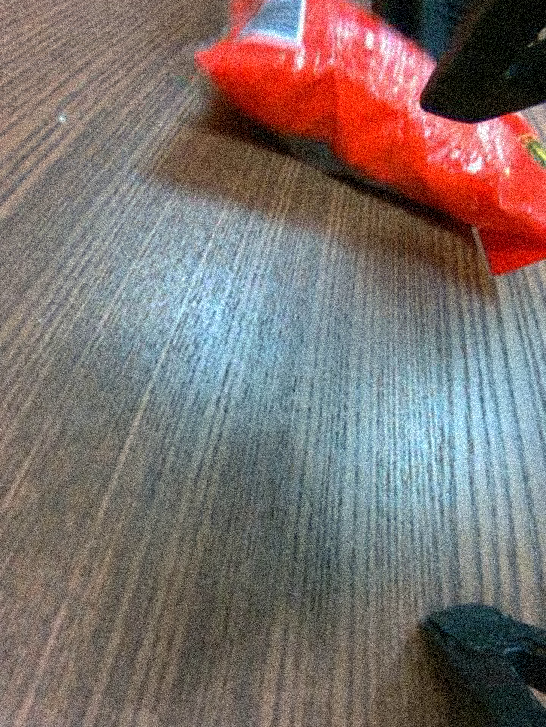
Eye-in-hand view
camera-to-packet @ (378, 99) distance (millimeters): 162
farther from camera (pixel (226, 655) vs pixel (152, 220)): pixel (152, 220)
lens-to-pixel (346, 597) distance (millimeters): 94
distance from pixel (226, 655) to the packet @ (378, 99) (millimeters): 164
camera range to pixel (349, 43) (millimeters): 167
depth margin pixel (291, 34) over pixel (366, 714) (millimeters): 78
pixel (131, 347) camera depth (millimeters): 108
